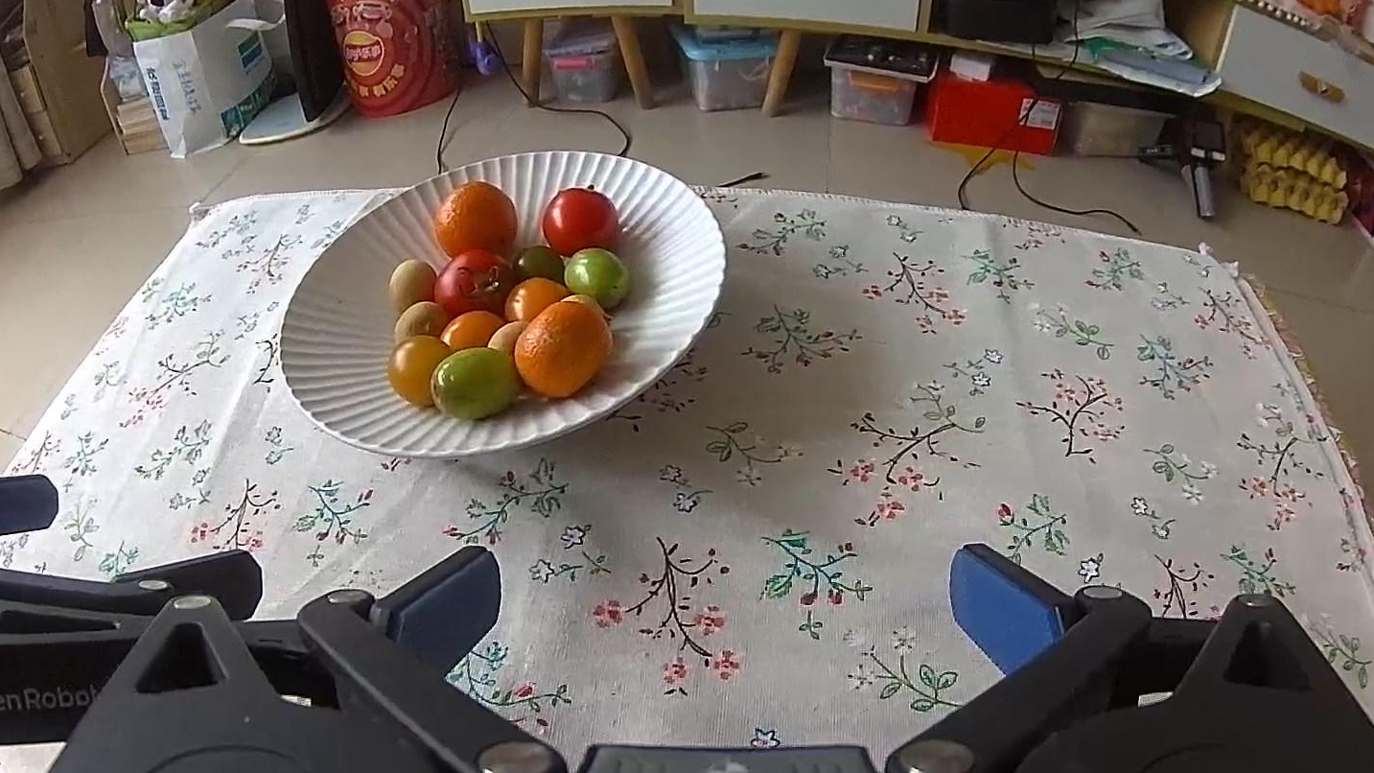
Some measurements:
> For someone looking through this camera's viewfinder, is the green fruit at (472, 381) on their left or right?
left
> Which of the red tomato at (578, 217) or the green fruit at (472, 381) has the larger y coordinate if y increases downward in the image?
the green fruit
